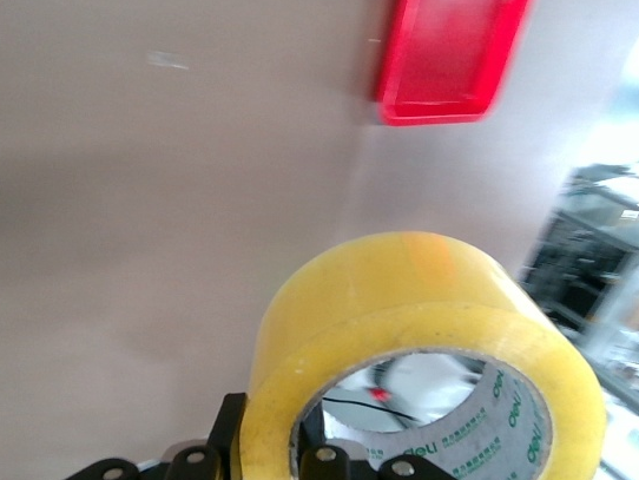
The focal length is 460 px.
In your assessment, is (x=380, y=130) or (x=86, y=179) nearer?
(x=86, y=179)

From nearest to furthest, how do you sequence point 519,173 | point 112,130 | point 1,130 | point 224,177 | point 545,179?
point 1,130 → point 112,130 → point 224,177 → point 519,173 → point 545,179

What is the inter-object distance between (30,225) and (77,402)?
0.903 ft

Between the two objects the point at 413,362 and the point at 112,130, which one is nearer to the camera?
the point at 112,130

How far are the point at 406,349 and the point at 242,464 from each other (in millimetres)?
61

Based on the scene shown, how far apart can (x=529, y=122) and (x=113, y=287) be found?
84.7 cm

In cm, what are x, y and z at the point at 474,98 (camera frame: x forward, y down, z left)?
(78.0, -23.8, -26.0)

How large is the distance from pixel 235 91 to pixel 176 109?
0.071m

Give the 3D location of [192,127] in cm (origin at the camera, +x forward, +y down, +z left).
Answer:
(49.9, -12.3, 14.0)

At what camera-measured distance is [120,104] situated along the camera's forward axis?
44.0cm

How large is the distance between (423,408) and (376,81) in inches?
20.13

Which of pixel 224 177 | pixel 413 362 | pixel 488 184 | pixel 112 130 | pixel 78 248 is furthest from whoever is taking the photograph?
pixel 488 184

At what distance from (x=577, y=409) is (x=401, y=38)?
0.559m

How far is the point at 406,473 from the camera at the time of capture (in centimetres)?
10.7

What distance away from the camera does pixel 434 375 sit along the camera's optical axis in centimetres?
74.1

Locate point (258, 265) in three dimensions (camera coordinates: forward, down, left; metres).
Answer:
(0.672, 0.038, 0.090)

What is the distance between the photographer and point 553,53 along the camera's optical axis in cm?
87.4

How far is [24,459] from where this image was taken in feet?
1.907

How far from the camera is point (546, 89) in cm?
92.1

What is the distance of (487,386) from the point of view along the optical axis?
0.182 m

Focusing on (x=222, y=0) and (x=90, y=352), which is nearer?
(x=222, y=0)

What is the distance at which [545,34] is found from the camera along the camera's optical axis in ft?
2.710

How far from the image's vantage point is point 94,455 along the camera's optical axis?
65.9 centimetres
